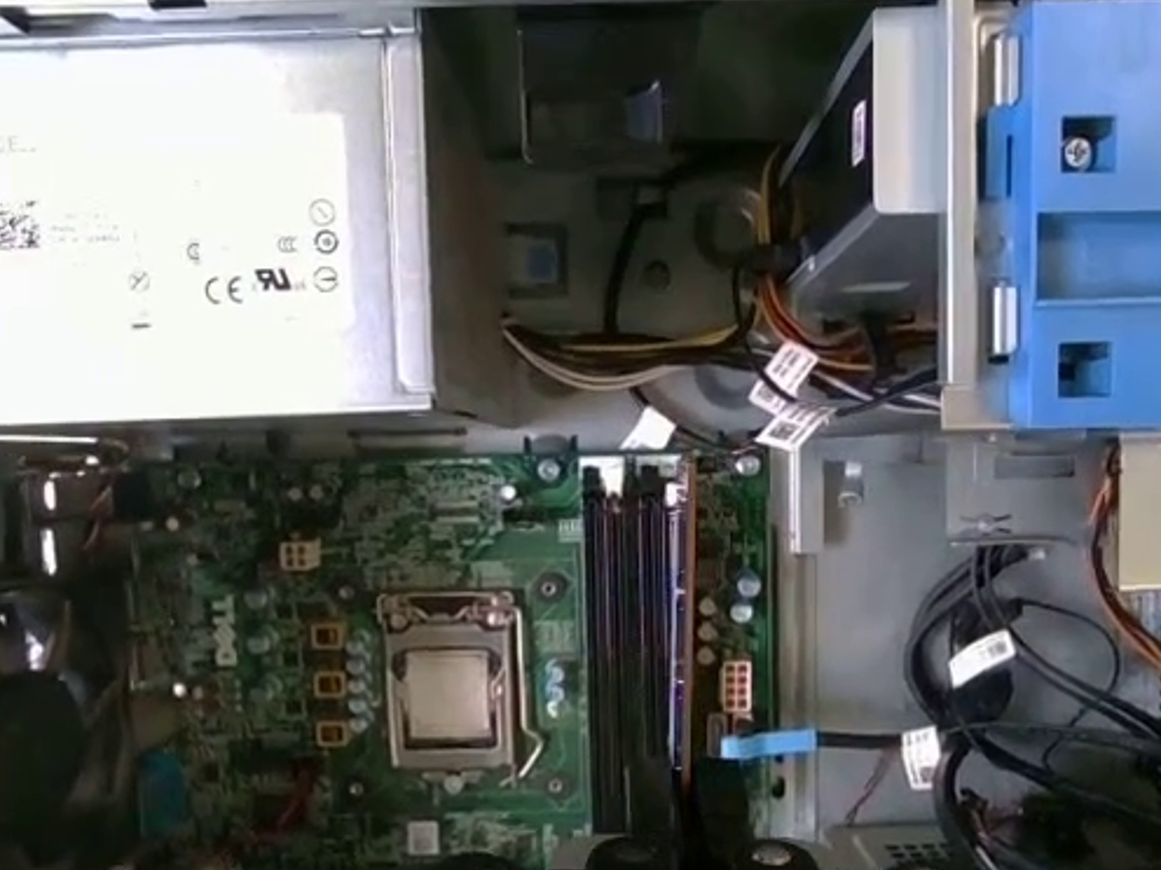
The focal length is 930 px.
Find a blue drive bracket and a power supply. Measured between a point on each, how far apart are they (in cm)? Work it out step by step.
Blue drive bracket: pixel (1103, 204), depth ≈ 17.9 cm
Power supply: pixel (122, 230), depth ≈ 19.1 cm
Difference in the image plane ≈ 19.8 cm
Depth difference = 19.1 - 17.9 = 1.2 cm
Straight-line distance = sqrt(difference in the image plane^2 + depth difference^2) = sqrt(19.8^2 + 1.2^2) = 19.8 cm
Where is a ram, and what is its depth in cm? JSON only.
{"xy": [682, 674], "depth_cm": 32.7}
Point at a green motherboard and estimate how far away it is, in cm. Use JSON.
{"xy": [286, 674], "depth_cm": 34.6}
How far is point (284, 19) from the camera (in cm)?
18.5
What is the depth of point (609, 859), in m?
0.117
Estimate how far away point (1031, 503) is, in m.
0.296
